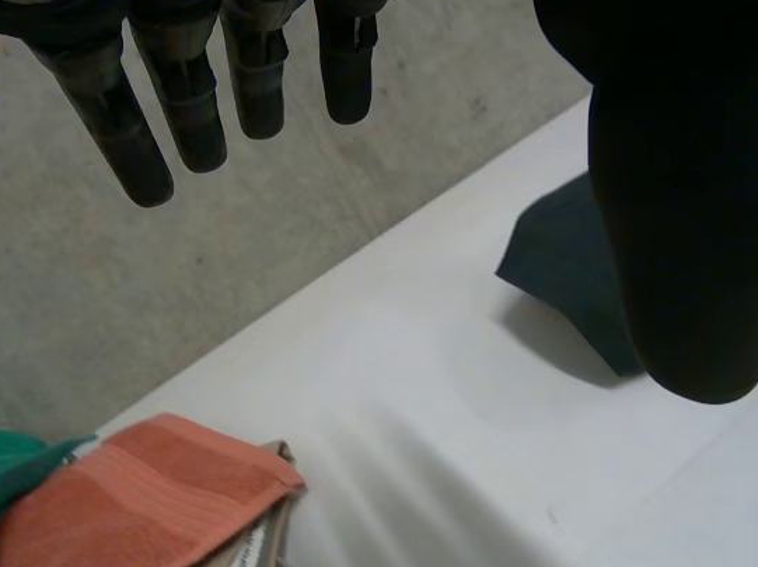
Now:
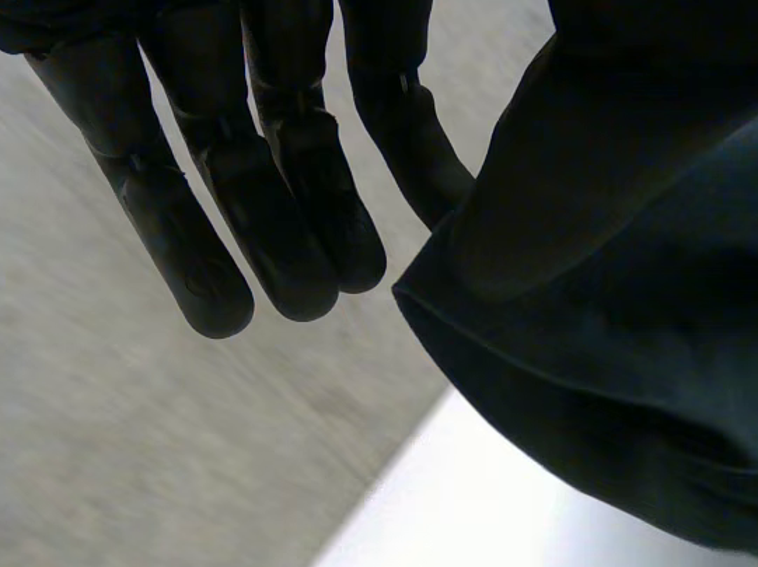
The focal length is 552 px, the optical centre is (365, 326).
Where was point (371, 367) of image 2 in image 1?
[403, 133]
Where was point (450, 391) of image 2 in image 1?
[467, 179]
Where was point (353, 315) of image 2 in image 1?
[400, 78]
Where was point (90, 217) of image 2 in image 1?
out of view
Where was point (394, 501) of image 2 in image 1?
[389, 247]
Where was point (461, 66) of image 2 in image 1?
out of view
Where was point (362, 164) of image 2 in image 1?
out of view
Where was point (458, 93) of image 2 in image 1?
out of view
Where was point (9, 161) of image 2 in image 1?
out of view
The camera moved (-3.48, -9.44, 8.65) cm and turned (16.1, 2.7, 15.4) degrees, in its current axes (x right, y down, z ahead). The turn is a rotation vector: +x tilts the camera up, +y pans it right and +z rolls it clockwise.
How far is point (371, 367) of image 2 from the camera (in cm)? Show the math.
Same point in image 1: (403, 133)
Lens distortion: small
Without the rotation = (403, 133) rotated by (-16.1, -2.7, -15.4) degrees = (346, 294)
Shift in y = 294 - 367 = -73 px
Pixels from centre = 294 - 326 = -32 px
Depth = (focal length * move down - pixels from centre * move ahead) / shift = (552 * (-9.44) - (-32) * 8.65) / (-73) = (-5210.88 - (-276.8)) / (-73) = -4934.08 / (-73) = 67.6 cm
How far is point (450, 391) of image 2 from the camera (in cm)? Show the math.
Same point in image 1: (467, 179)
Lens distortion: small
Without the rotation = (467, 179) rotated by (-16.1, -2.7, -15.4) degrees = (417, 319)
Shift in y = 319 - 391 = -72 px
Pixels from centre = 319 - 326 = -7 px
Depth = (focal length * move down - pixels from centre * move ahead) / shift = (552 * (-9.44) - (-7) * 8.65) / (-72) = (-5210.88 - (-60.55)) / (-72) = -5150.33 / (-72) = 71.5 cm
